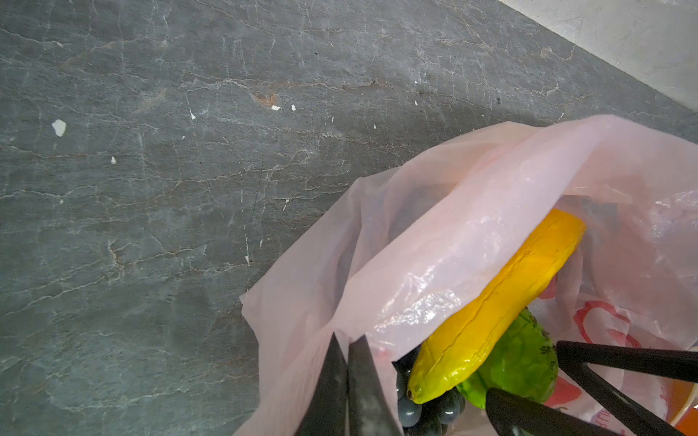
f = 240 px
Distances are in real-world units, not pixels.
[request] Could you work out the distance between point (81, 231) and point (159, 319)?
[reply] 6.5 centimeters
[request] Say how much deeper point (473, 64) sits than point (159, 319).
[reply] 15.2 centimeters
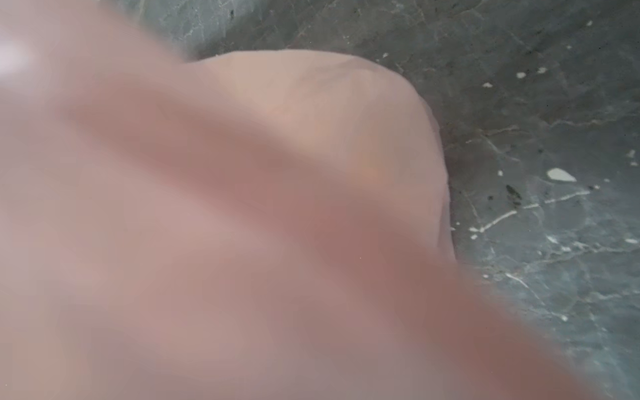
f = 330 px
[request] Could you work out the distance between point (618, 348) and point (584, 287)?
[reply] 2.2 centimeters
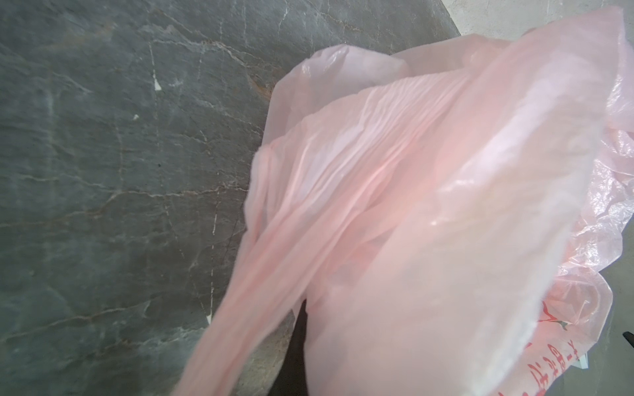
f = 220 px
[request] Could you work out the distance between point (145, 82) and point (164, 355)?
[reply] 11.1 centimeters
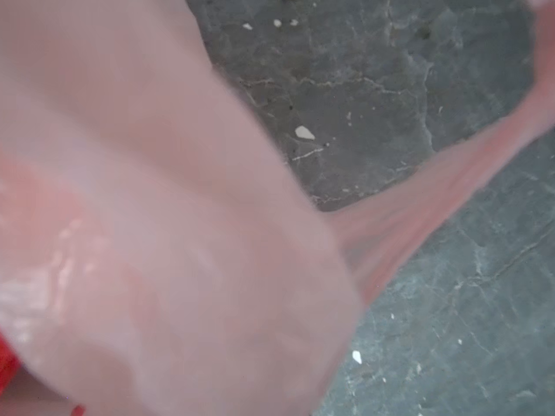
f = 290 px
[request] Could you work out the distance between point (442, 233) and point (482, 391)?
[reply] 8.3 centimeters
